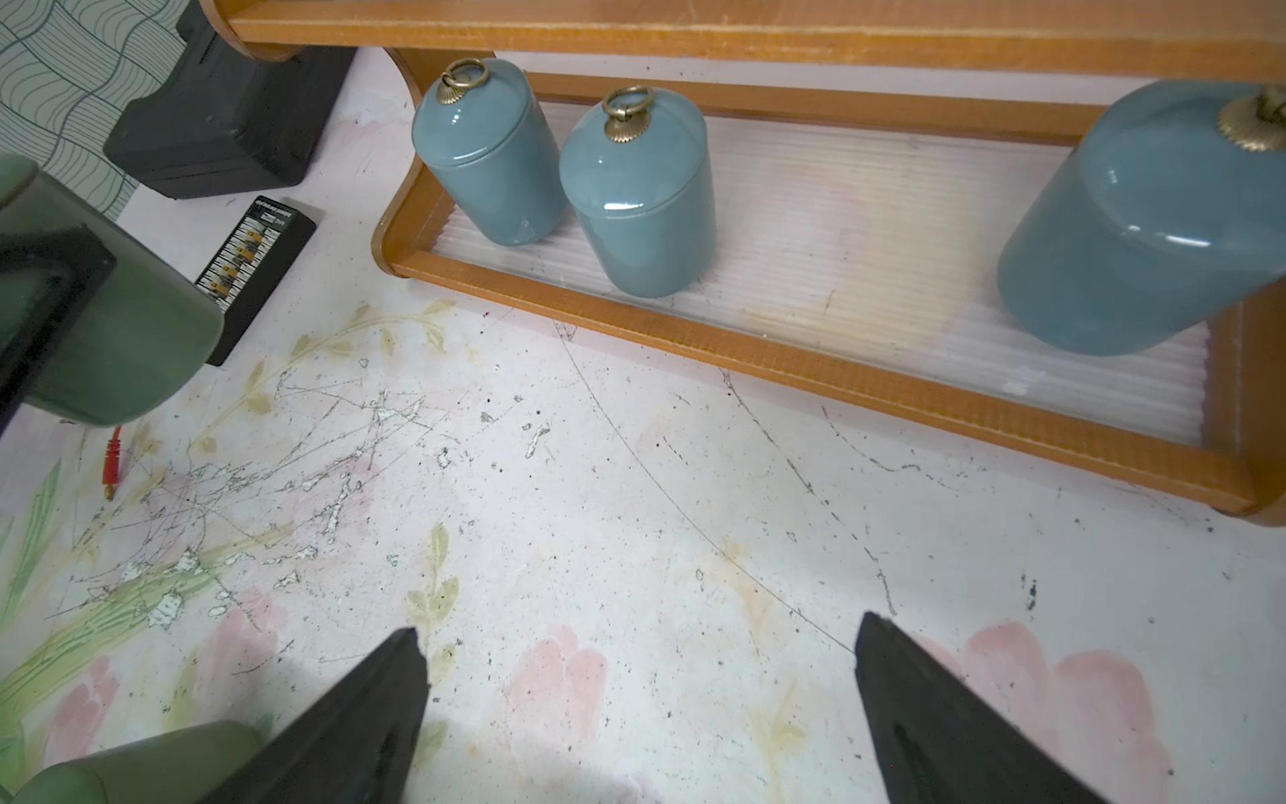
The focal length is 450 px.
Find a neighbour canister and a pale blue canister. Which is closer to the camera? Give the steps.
Neighbour canister: pixel (1149, 236), depth: about 15.2 cm
Pale blue canister: pixel (479, 129), depth: about 24.5 cm
Depths: 15.2 < 24.5
Answer: neighbour canister
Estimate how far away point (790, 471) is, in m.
0.242
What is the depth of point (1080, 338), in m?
0.197
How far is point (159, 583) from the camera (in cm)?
32.4
